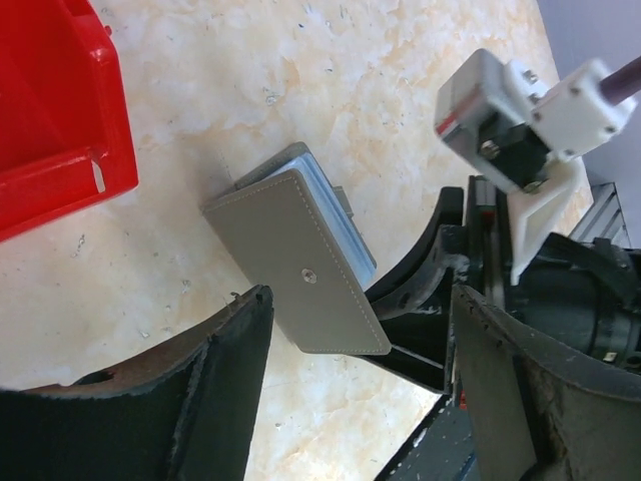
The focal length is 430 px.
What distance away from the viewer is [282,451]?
0.866 ft

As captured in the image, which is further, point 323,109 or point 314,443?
point 323,109

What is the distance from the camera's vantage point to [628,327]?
16.5cm

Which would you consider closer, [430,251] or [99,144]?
[99,144]

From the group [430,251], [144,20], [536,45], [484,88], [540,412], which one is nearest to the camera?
[540,412]

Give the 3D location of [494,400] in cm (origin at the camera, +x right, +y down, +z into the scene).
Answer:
(4.1, 3.8, 9.8)

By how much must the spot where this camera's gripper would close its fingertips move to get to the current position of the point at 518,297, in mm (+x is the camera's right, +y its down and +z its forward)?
(59, 2, 5)

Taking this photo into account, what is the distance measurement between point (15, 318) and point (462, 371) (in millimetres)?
185

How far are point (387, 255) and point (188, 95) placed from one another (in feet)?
0.572

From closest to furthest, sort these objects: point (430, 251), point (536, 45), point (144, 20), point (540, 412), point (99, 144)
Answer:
point (540, 412) < point (99, 144) < point (430, 251) < point (144, 20) < point (536, 45)

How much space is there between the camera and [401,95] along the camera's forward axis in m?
0.354

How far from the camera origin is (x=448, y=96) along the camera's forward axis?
0.460ft

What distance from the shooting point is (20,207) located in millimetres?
169

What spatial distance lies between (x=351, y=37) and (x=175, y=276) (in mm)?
218

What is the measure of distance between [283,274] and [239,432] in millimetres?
122

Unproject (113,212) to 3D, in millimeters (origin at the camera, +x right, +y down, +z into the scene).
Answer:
(-100, -13, 221)

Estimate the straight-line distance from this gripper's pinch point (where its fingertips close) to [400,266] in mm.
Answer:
77

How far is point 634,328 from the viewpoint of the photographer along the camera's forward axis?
0.165 metres

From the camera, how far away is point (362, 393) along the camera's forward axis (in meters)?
0.304

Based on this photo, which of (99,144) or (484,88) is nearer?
(484,88)

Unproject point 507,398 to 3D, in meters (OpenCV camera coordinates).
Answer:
(0.040, 0.034, 0.089)

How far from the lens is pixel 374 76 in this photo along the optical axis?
1.103 ft

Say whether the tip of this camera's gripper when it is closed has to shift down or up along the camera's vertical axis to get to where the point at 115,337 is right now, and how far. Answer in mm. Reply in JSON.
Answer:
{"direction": "down", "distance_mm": 27}

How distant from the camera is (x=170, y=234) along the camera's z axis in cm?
23.6

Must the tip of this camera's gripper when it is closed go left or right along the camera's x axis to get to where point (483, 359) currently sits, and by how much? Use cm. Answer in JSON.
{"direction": "right", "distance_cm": 2.7}

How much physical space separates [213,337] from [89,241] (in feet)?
0.466

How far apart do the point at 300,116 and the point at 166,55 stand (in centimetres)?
8.8
